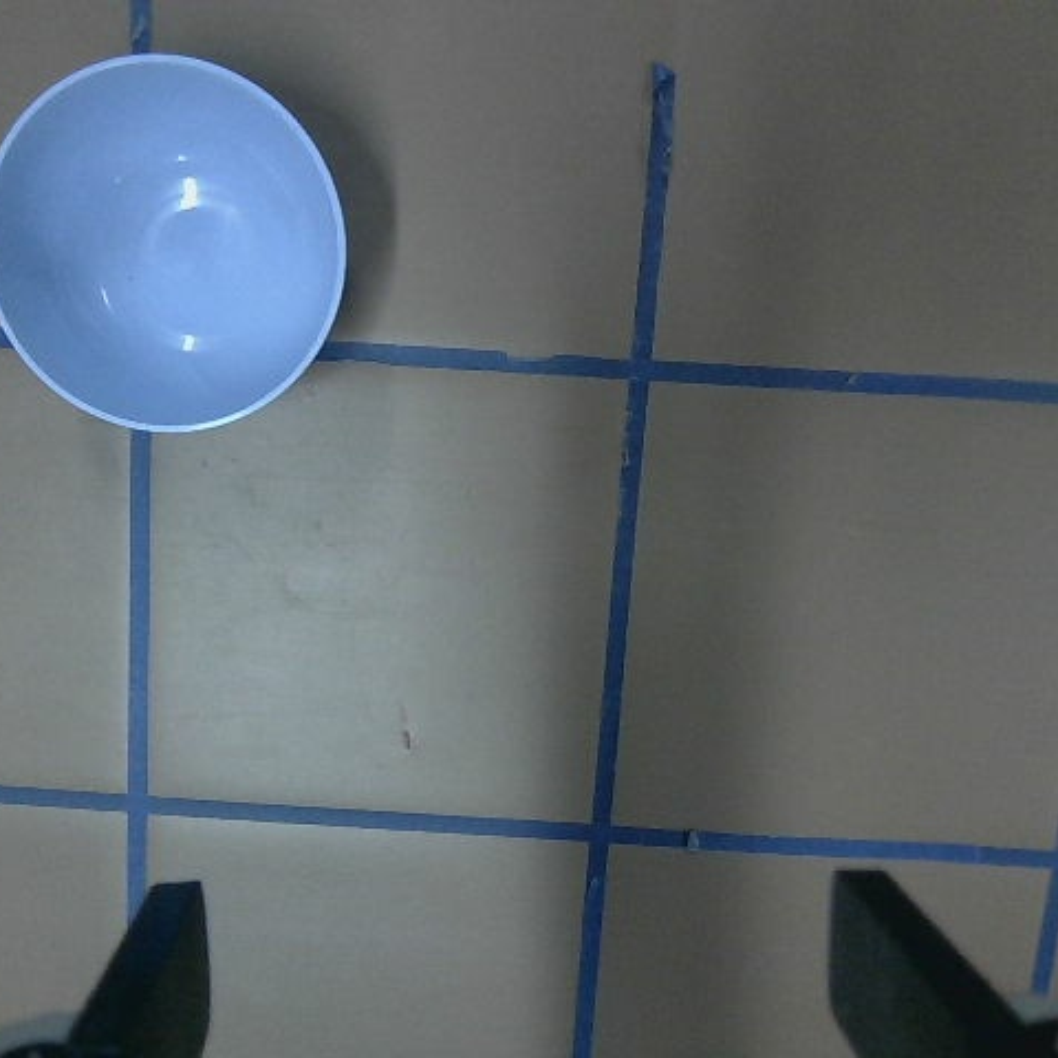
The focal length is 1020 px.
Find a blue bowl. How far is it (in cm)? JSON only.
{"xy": [164, 241], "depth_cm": 47.4}
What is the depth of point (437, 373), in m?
0.49
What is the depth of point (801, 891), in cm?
53.6
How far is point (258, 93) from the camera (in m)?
0.41
